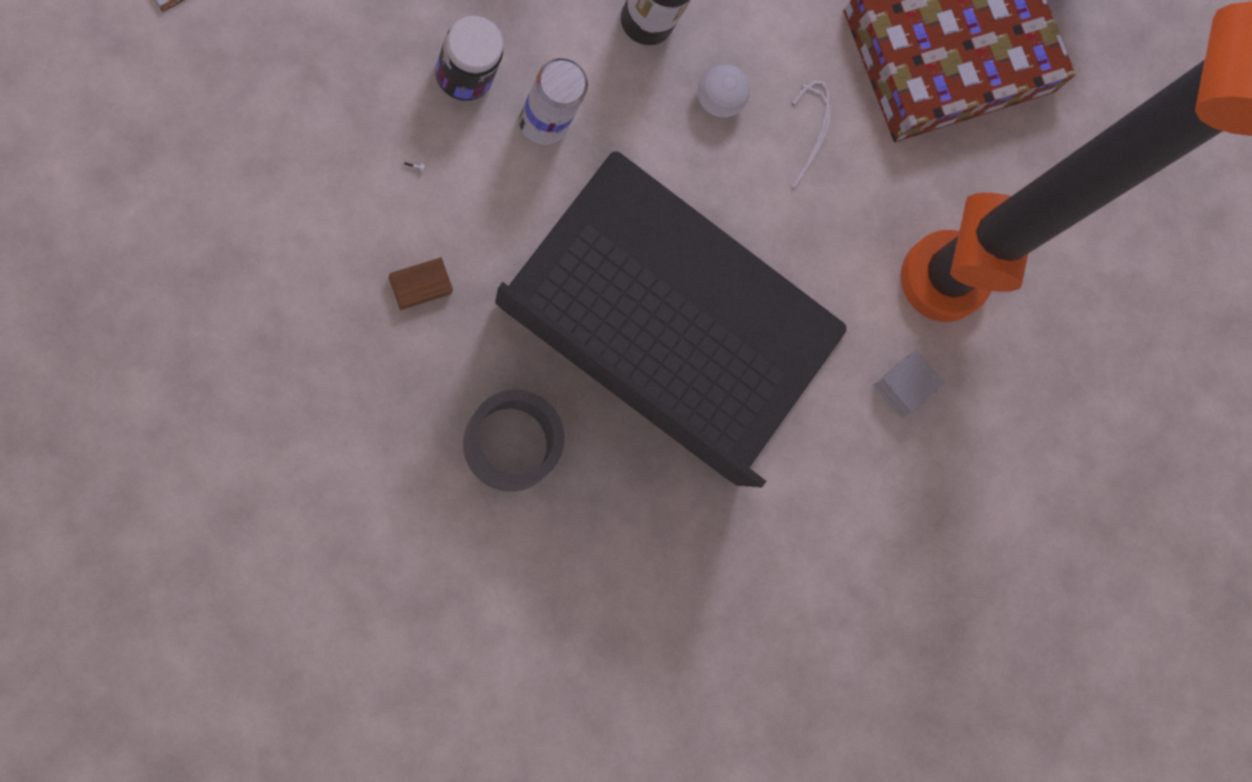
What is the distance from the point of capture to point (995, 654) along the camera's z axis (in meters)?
2.28

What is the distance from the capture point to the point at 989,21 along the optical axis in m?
2.35

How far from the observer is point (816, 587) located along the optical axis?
2.26 meters

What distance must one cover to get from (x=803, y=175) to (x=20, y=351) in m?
0.84

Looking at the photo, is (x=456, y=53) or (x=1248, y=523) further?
(x=1248, y=523)

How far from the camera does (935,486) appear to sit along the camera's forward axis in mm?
2303

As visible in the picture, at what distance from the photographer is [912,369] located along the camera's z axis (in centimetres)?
228.4

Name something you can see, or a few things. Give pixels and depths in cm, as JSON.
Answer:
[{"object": "laptop", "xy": [673, 317], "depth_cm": 227.1}]

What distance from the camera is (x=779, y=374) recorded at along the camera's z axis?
228.0 cm

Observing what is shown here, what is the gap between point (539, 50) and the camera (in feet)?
7.58

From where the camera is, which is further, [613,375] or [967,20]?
[967,20]

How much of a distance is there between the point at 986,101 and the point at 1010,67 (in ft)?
0.16

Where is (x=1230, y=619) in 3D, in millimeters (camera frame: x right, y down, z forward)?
(659, 249, 2339)

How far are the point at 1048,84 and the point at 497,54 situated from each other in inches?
24.27

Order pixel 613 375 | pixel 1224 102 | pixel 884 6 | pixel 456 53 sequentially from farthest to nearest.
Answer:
pixel 884 6 → pixel 456 53 → pixel 613 375 → pixel 1224 102

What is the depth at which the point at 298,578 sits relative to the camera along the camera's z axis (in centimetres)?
215.8

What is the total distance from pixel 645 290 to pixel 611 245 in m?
0.06

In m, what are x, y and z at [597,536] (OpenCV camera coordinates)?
(-0.030, 0.150, 2.223)
